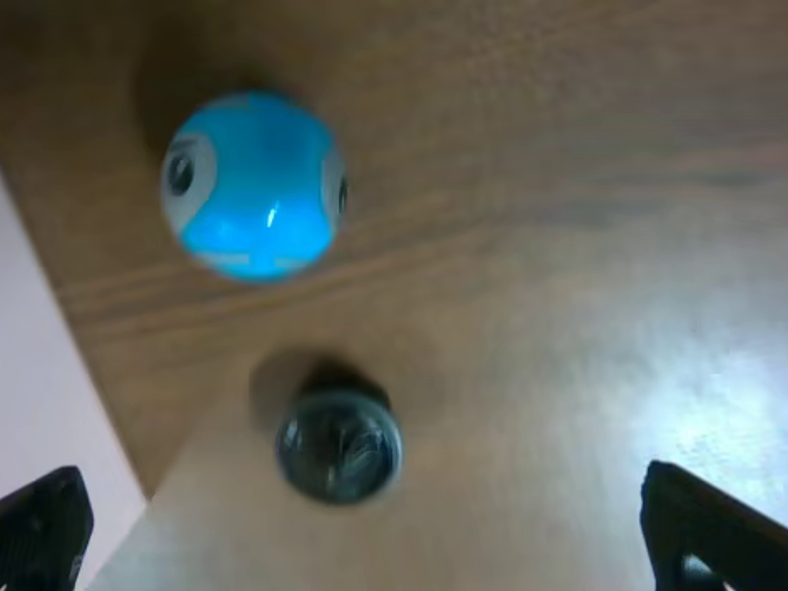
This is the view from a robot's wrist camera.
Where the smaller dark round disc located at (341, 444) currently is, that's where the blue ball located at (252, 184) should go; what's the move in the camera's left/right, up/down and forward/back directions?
2.5 cm right, 9.0 cm down, 5.6 cm forward

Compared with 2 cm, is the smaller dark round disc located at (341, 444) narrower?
No

